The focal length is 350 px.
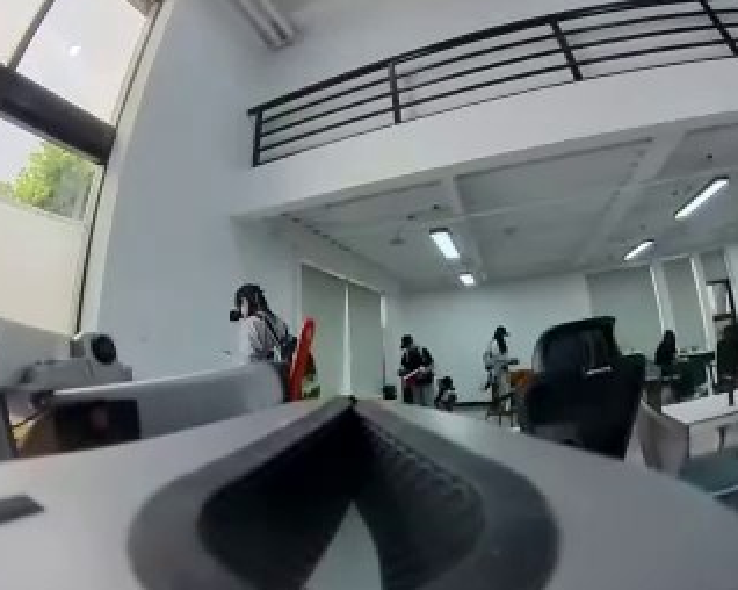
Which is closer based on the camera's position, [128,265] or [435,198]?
[128,265]

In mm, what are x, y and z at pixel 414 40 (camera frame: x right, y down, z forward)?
(437, -2350, 2722)

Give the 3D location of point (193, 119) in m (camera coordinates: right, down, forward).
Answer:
(-1.538, -1.480, 2.600)

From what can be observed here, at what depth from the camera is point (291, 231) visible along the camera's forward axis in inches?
150.14

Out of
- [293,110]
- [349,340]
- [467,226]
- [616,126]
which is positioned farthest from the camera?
[349,340]

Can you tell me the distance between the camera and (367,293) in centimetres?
551.5

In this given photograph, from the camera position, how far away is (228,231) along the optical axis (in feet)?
9.767

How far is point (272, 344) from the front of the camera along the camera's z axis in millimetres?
1971

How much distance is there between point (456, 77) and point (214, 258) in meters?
2.566

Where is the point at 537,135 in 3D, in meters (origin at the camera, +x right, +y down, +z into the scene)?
(1.164, -1.053, 2.095)

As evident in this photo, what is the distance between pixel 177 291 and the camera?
2462 mm

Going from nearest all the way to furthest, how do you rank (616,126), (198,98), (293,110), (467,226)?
(616,126)
(198,98)
(293,110)
(467,226)

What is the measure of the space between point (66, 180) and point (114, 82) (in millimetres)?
965

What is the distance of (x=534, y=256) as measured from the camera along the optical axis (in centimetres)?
532.6

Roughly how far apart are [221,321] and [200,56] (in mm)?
2470

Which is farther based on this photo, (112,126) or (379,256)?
(379,256)

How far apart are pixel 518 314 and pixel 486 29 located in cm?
400.7

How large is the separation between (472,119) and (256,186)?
197.5cm

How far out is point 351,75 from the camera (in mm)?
2873

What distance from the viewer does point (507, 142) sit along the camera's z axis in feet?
7.150

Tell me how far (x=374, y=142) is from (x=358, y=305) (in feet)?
9.895

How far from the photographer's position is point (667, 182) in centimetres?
282.5

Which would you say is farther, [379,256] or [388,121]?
[379,256]
